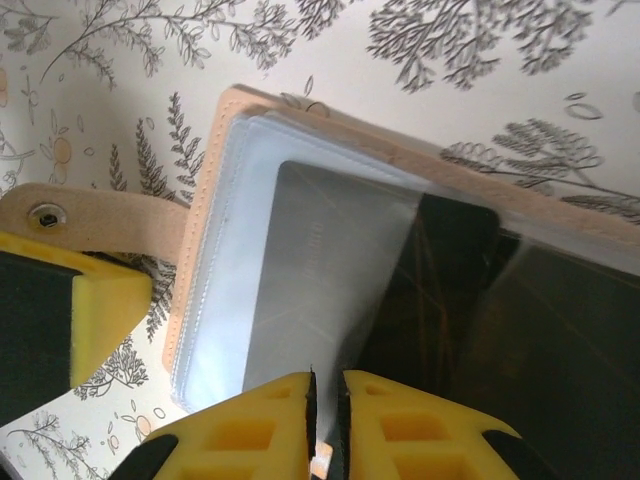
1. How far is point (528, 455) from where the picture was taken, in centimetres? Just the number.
5.6
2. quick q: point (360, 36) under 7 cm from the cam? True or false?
false
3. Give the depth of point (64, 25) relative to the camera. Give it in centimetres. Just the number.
15.6
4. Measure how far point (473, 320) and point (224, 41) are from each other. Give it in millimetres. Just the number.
106
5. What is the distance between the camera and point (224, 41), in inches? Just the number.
4.7
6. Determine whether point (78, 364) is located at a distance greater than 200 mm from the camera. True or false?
false
